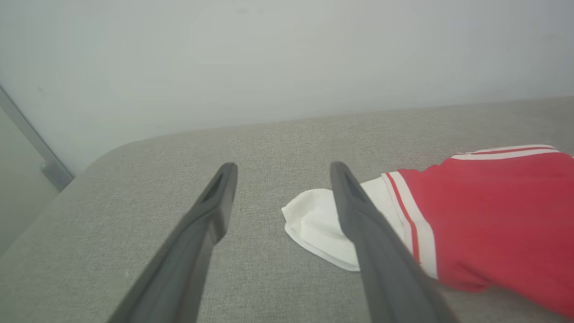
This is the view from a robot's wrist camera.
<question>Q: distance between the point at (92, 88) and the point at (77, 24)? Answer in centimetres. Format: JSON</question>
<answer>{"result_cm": 13.9}</answer>
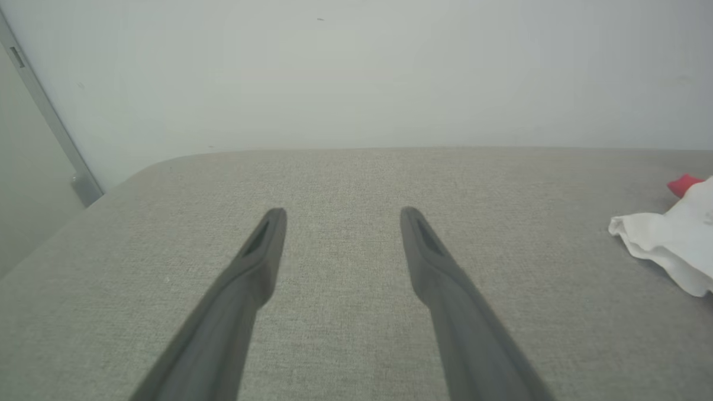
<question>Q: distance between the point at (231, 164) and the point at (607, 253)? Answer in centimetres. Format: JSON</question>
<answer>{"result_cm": 42.4}</answer>
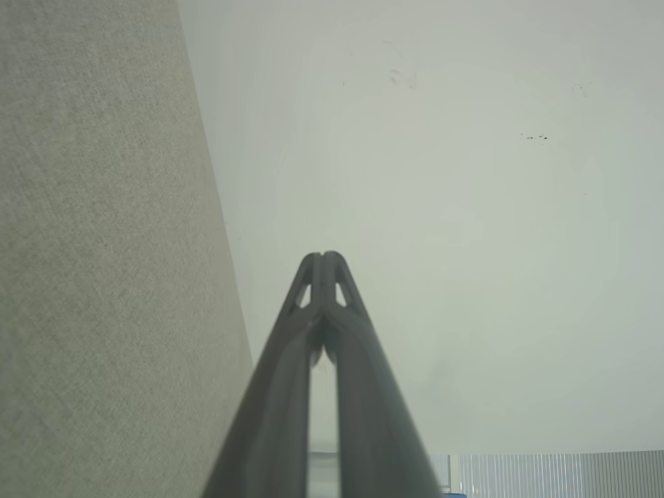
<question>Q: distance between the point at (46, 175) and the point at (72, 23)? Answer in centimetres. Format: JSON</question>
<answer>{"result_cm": 8.0}</answer>
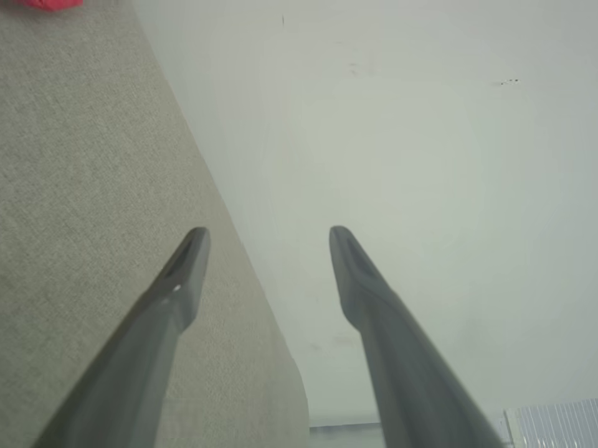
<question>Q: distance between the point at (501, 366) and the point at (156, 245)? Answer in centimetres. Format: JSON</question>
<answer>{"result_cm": 113.6}</answer>
